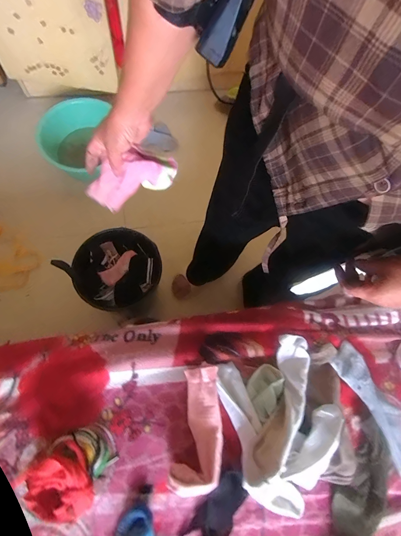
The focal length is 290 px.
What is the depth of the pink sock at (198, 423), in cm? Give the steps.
Opposite edges: (211, 366), (190, 497)
Real size: about 21.7 cm
Apparent size = sqrt((211 - 190)^2 + (497 - 366)^2) = 133 px
Depth = focal length * real size / apparent size = 290 * 21.7 / 133 = 47.3 cm
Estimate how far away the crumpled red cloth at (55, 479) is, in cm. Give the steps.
Opposite edges: (60, 438), (60, 523)
Real size: about 11.9 cm
Apparent size = 523 - 438 = 85 px
Depth = focal length * real size / apparent size = 290 * 11.9 / 85 = 40.6 cm
